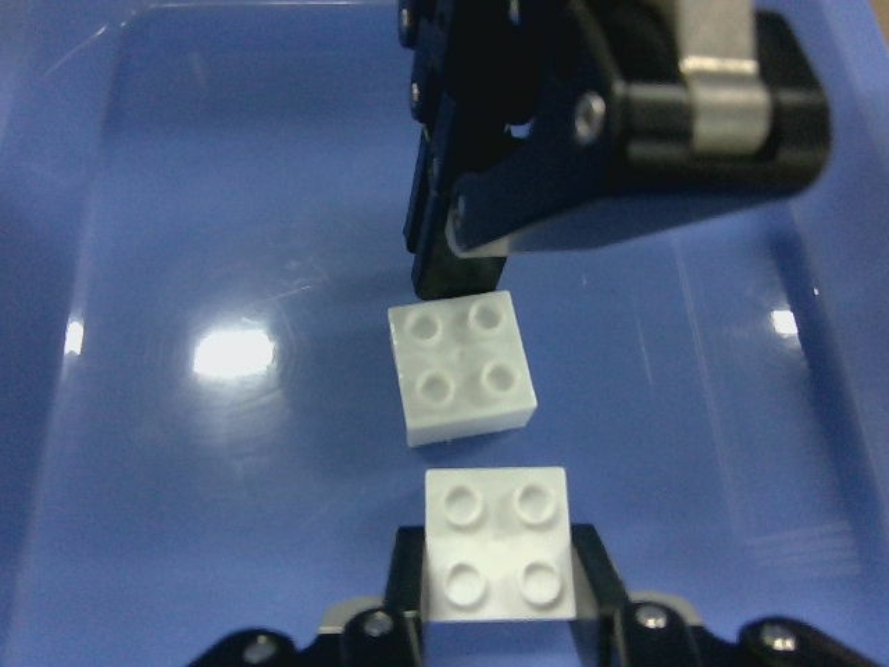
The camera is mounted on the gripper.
Before I do anything, I need to know how wide the held white block @ 499,559 is. Measure in meters. No need to be exact.

0.03

From this vantage point, how far off is the loose white block @ 460,366 (meters)? No need to be exact.

0.16

distance the held white block @ 499,559 and the loose white block @ 460,366
Measure in meters. No need to be exact.

0.04

